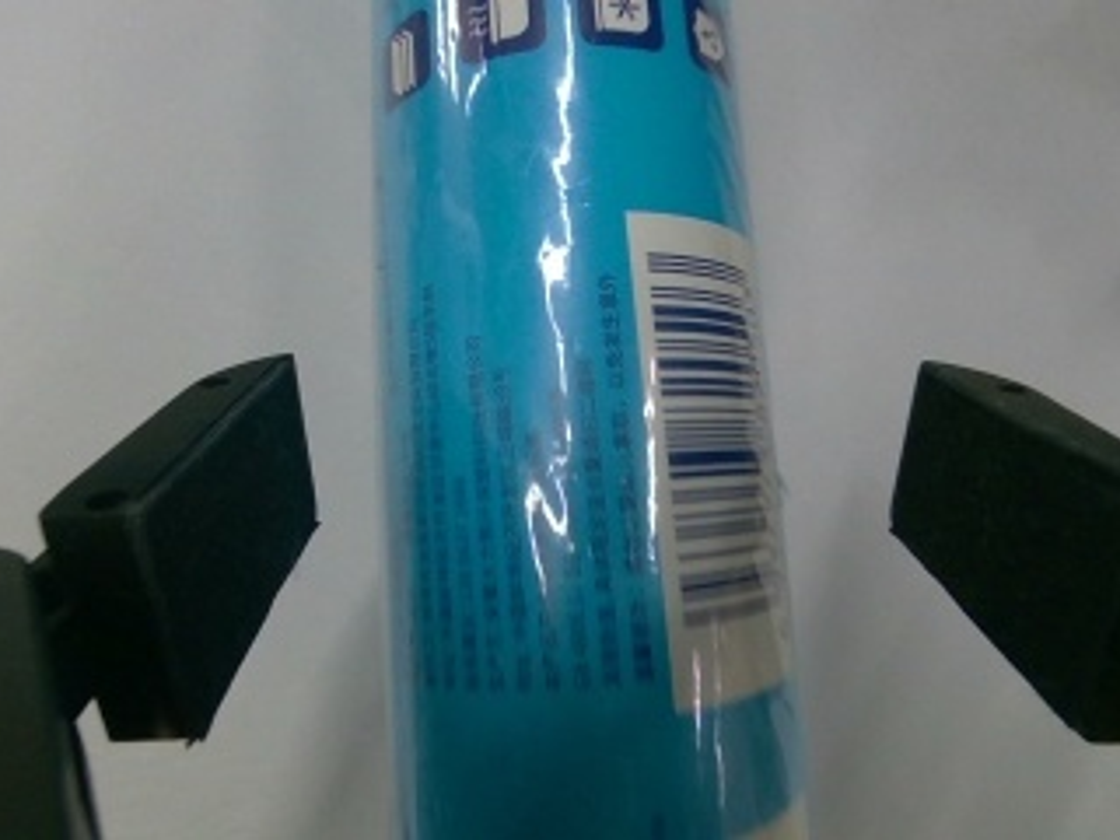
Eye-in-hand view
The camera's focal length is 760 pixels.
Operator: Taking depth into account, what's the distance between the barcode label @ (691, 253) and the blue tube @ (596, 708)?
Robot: Approximately 5.6cm.
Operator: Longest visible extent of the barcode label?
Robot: close to 5.9cm
